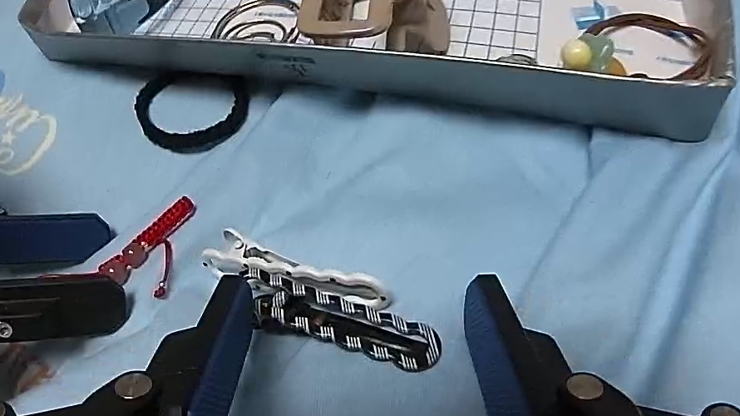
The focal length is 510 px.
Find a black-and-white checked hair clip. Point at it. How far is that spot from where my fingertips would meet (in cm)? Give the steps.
Where the fingertips would meet: pixel (358, 297), depth ≈ 12.9 cm
Black-and-white checked hair clip: pixel (342, 315), depth ≈ 11.9 cm
Ahead = object depth - fingertip depth = 11.9 - 12.9 = -1.0 cm
Right of the fingertips ≈ -0.4 cm
Down from the fingertips ≈ 0.2 cm
Total distance = √(ahead² + right² + down²) = √((-1.0)² + (-0.4)² + 0.2²) = 1.1 cm
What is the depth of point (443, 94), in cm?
18.3
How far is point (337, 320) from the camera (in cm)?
11.9
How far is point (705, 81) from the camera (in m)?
0.14
